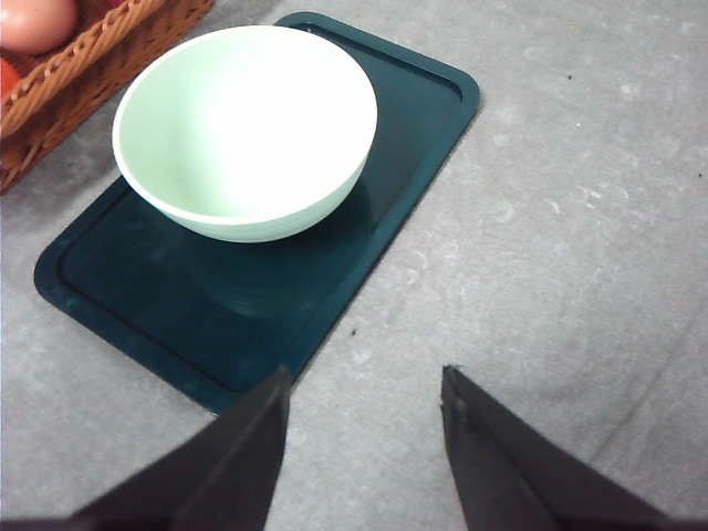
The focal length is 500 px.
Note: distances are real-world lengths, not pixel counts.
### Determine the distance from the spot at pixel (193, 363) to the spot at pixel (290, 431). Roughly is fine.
About 61 millimeters.

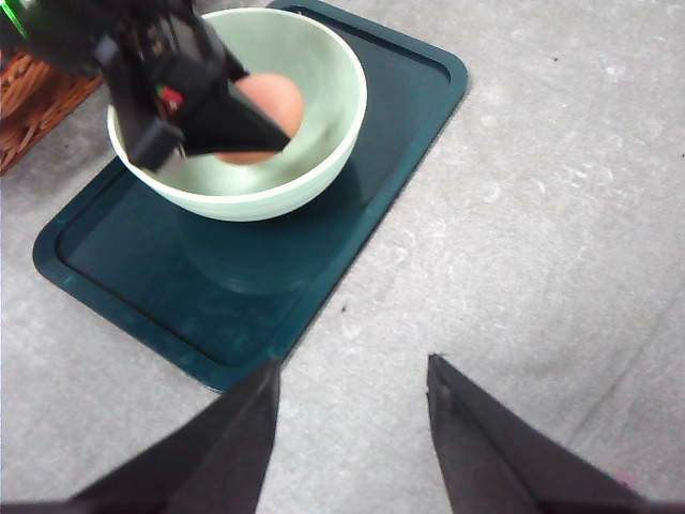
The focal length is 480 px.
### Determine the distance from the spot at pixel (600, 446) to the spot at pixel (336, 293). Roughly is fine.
About 151 millimeters.

